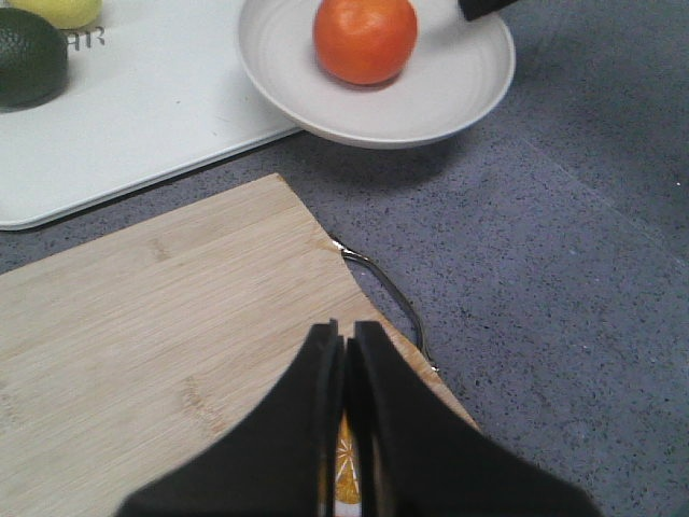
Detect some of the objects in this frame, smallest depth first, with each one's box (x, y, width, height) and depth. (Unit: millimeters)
1. wooden cutting board: [0, 174, 472, 343]; 286 mm
2. orange round fruit: [312, 0, 106, 85]; 351 mm
3. white bowl: [237, 0, 279, 149]; 395 mm
4. white tray: [0, 0, 297, 230]; 440 mm

